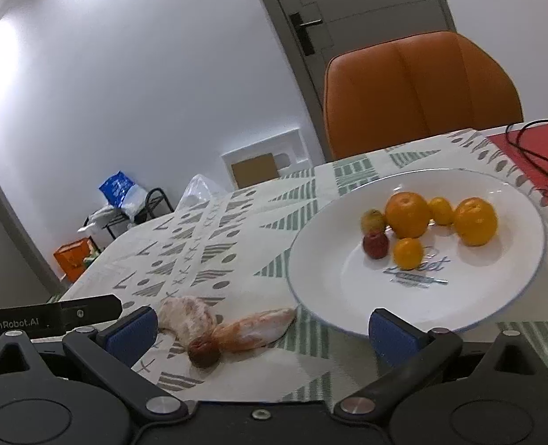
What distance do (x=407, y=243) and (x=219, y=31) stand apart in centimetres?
163.1

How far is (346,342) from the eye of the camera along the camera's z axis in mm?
214

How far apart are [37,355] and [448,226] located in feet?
0.985

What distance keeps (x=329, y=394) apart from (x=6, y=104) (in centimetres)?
283.1

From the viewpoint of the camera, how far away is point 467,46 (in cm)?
59.1

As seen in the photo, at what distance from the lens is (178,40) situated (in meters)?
1.521

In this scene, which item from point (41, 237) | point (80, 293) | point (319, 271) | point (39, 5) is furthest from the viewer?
point (41, 237)

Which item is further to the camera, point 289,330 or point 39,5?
point 39,5

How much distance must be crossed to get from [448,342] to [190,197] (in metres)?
1.733

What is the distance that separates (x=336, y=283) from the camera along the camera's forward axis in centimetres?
26.0

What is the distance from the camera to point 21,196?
7.186 ft

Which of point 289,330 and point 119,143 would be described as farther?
point 119,143

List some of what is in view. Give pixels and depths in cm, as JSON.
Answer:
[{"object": "peeled pomelo segment", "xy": [188, 319], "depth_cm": 28.3}, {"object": "orange chair", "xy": [420, 93], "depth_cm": 67.4}, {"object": "white plate", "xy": [509, 293], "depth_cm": 15.2}, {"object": "small red fruit", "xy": [204, 353], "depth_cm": 23.8}]

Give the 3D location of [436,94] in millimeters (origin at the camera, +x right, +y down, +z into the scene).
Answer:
(375, -296, 659)

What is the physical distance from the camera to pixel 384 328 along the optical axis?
10.8cm

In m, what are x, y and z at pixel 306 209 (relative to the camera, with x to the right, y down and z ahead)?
(0.040, -0.016, 0.404)

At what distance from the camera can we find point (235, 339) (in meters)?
0.240

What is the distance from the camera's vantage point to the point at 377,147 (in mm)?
668
